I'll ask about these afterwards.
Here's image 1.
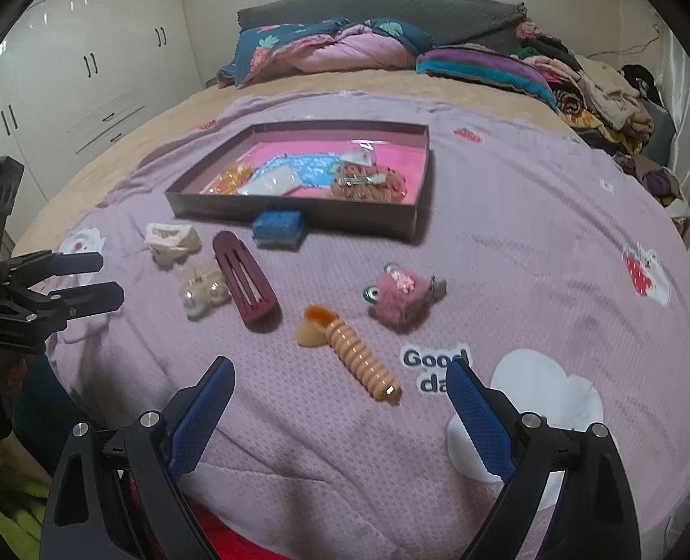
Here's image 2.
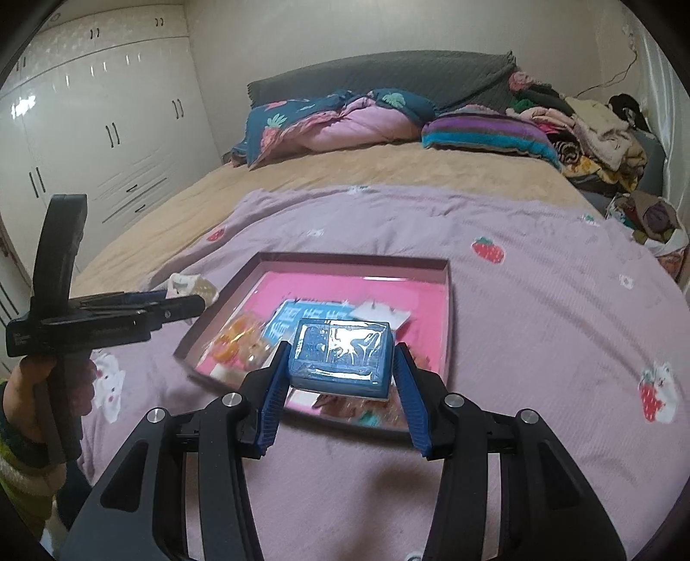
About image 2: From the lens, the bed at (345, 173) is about 0.84 m away.
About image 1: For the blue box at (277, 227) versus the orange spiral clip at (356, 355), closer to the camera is the orange spiral clip.
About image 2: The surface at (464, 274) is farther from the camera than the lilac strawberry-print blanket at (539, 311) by 0.08 m.
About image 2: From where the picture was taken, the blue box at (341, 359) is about 0.10 m away.
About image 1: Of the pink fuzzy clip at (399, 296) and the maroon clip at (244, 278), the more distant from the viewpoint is the maroon clip.
